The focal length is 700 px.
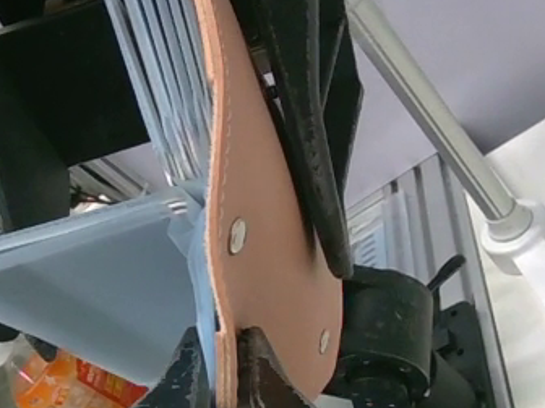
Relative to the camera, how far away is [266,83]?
163 millimetres

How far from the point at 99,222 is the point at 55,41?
90mm

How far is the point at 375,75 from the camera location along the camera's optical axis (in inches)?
27.76

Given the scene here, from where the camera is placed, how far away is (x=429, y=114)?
0.497 metres

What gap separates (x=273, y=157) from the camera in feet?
0.490

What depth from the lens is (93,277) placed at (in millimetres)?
140

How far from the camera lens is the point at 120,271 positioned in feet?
0.455

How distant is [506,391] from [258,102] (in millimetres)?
428

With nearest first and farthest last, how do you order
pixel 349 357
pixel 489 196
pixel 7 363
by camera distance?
pixel 349 357 → pixel 489 196 → pixel 7 363

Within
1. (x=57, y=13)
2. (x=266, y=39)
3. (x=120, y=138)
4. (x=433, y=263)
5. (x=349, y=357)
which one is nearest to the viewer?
(x=266, y=39)

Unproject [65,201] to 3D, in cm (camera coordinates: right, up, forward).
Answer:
(-6.4, 0.1, 21.3)

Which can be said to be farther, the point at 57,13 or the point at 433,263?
the point at 433,263

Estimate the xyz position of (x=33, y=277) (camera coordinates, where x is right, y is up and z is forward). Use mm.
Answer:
(-50, -15, 142)

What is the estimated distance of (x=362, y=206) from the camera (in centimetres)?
78.9

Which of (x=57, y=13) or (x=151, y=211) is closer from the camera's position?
(x=151, y=211)

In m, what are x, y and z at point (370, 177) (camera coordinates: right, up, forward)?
(0.106, 0.028, 0.779)

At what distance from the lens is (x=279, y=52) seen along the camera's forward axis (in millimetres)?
163

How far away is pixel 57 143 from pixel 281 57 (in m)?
0.091

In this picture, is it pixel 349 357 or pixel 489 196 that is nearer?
pixel 349 357

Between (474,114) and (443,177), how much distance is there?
69mm

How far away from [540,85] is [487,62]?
0.058m

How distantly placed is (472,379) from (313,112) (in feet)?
1.347

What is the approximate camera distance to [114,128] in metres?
0.221
